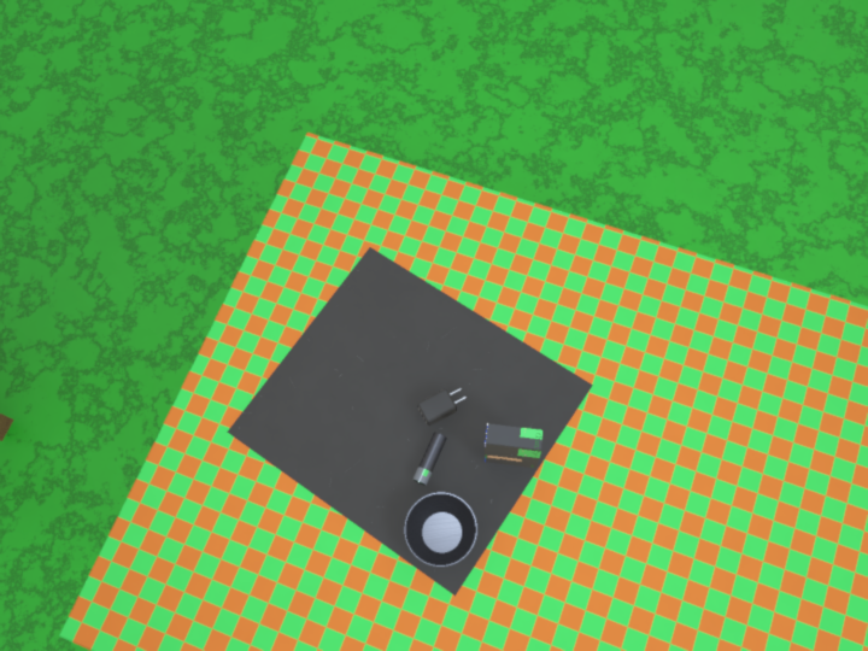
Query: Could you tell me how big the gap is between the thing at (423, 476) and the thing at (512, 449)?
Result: 5 cm
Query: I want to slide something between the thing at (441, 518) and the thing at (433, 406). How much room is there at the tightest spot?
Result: 9 cm
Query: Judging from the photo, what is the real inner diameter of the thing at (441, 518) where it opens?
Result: 8 cm
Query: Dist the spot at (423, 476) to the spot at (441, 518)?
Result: 6 cm
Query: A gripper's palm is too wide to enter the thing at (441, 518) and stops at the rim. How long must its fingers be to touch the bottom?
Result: 3 cm
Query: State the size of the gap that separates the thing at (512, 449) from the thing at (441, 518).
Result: 6 cm
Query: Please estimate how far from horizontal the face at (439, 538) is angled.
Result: 0 degrees
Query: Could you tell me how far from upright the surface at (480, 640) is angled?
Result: 90 degrees
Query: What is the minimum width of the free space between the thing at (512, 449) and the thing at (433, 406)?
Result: 6 cm
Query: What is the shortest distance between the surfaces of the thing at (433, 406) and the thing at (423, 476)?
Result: 1 cm
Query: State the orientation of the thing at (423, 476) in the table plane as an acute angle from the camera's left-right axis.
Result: 66 degrees
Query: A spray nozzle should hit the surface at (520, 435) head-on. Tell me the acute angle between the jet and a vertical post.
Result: 0 degrees
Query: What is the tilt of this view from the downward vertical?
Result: 20 degrees
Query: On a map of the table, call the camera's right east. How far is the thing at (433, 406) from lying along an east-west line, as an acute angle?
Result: 28 degrees
